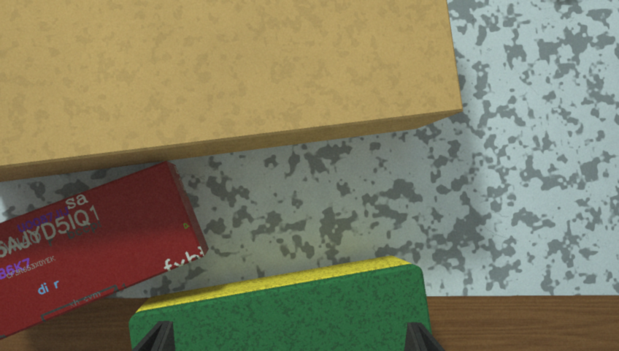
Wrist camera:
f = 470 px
Tell me how far into the scene point column 374, row 98 sits, measured from the camera. Measure in cm. Round it. 16 cm
Tell me how far into the scene point column 358, row 56 sits, measured from the camera. Measure in cm. Round it. 16 cm
Tell me how far into the scene the box at pixel column 95, row 246 sits, measured from the camera. Measure in cm. Round it. 16 cm
Tell me how far into the scene point column 520, row 26 sits, measured from the camera. Measure in cm. Round it. 21 cm
